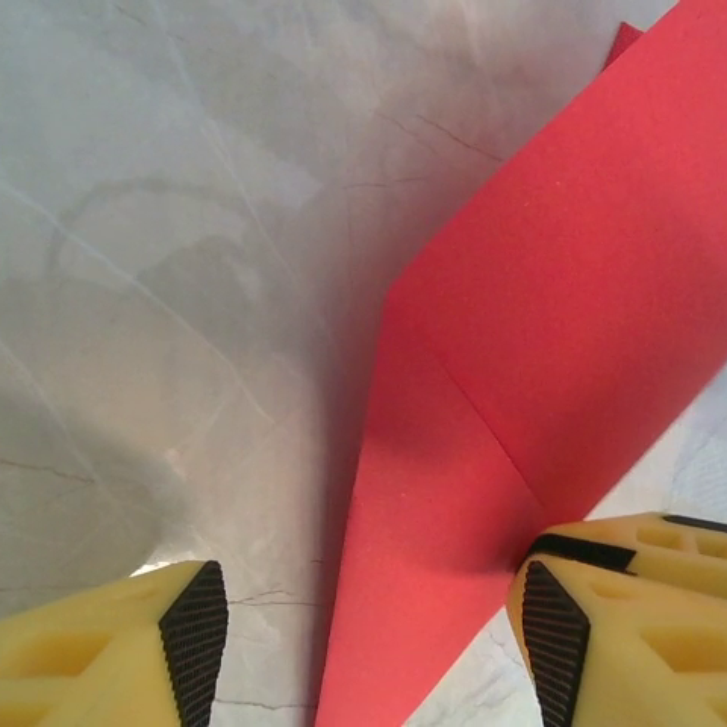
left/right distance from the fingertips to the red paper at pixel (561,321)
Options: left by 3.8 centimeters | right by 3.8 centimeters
right by 3.8 centimeters

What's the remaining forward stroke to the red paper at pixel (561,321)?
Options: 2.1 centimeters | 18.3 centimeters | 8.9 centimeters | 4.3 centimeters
4.3 centimeters

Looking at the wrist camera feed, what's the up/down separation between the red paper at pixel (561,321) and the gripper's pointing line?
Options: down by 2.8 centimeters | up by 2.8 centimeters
up by 2.8 centimeters

